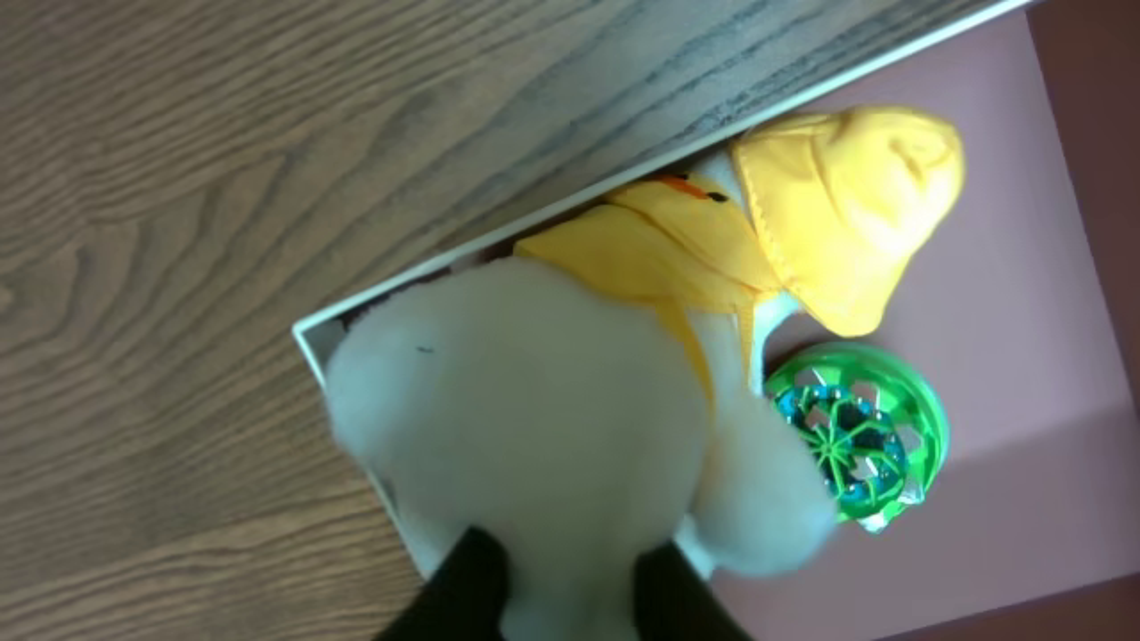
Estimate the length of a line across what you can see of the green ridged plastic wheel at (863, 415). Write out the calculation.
Real size ~ 5.2 cm
Opposite edges: (821, 345), (917, 504)
Apparent size = sqrt((917 - 821)**2 + (504 - 345)**2) = 186 px
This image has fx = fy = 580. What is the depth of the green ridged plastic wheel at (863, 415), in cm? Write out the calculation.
Distance from the camera = focal length * real size / apparent size = 580 * 5.2 / 186 = 16.2 cm
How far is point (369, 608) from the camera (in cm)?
23.7
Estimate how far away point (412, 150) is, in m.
0.192
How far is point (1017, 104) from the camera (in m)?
0.166
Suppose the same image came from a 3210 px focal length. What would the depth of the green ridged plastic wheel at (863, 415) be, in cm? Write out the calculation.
Distance from the camera = focal length * real size / apparent size = 3210 * 5.2 / 186 = 89.7 cm
